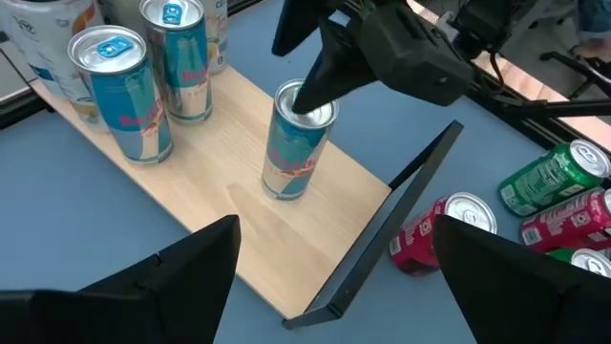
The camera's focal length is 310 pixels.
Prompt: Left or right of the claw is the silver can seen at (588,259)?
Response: The silver can seen at (588,259)? right.

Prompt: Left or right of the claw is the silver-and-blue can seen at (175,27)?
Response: The silver-and-blue can seen at (175,27)? left.

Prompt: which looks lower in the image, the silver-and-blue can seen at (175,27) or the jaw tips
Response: The jaw tips are lower in the image.

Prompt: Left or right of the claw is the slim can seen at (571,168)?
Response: The slim can seen at (571,168)? right.

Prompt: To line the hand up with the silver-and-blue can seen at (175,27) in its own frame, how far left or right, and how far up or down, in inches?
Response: In the gripper's own frame, pointing the fingers straight at the silver-and-blue can seen at (175,27) calls for a shift of 4.8 inches to the left and 3.3 inches up.

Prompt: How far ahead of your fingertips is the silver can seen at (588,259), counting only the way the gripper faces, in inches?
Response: Approx. 6.3 inches.

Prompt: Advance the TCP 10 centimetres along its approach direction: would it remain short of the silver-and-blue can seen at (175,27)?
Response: yes

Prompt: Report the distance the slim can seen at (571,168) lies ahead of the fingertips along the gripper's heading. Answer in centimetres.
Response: The slim can seen at (571,168) is 26.0 centimetres ahead.

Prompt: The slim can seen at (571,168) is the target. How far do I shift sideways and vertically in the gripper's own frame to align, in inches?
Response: To line the gripper up with the slim can seen at (571,168) in its own frame, it should move 12.3 inches to the right and 2.6 inches down.

